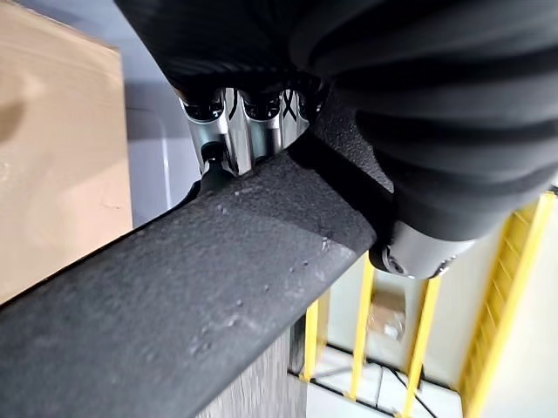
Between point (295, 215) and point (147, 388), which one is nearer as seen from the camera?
point (147, 388)

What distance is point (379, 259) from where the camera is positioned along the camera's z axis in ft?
0.33

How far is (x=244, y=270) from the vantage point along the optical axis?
0.08 m

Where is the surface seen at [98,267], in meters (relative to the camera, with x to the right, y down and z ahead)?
(-0.048, 0.011, 0.070)

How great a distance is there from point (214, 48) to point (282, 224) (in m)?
0.05

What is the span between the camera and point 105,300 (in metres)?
0.07

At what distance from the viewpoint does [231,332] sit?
0.07 metres

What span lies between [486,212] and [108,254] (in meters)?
0.10

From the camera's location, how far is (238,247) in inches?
3.09

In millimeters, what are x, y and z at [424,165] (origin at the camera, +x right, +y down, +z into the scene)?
(31, -13, 61)

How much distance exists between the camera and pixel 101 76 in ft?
1.13

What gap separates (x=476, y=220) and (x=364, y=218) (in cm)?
3.1

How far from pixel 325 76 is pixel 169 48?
0.05 m

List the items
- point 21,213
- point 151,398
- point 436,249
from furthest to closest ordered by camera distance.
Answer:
1. point 21,213
2. point 436,249
3. point 151,398

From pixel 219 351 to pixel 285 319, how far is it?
0.061 feet

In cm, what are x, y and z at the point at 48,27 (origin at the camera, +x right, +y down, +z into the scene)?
(-24.4, -20.4, 27.5)

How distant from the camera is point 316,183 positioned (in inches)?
3.67

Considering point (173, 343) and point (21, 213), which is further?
point (21, 213)

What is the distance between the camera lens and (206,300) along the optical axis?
0.07m

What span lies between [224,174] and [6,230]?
303 millimetres

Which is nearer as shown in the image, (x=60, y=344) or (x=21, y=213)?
(x=60, y=344)

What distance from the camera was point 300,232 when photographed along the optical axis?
3.32 inches

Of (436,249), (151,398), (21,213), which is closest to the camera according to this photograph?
(151,398)
